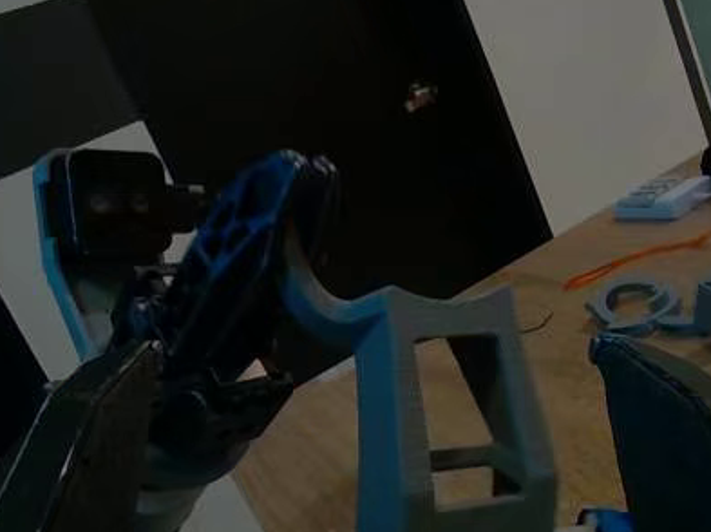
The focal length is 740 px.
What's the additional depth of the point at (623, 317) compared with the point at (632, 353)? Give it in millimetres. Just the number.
495
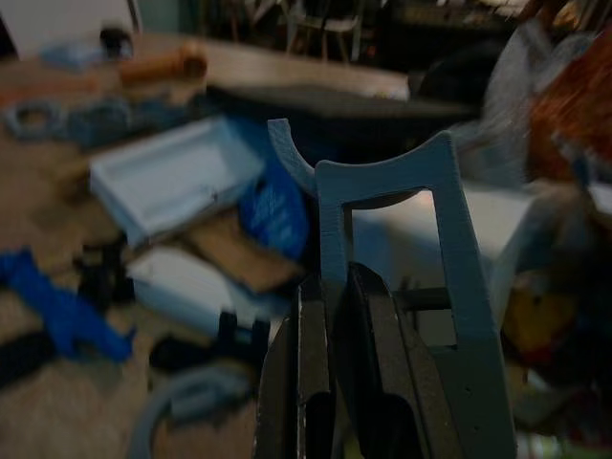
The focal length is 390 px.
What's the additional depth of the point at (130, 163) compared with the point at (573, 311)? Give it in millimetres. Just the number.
92
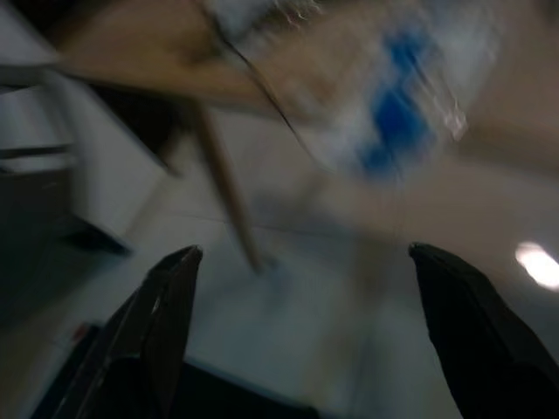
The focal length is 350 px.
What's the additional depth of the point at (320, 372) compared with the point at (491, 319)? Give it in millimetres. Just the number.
763
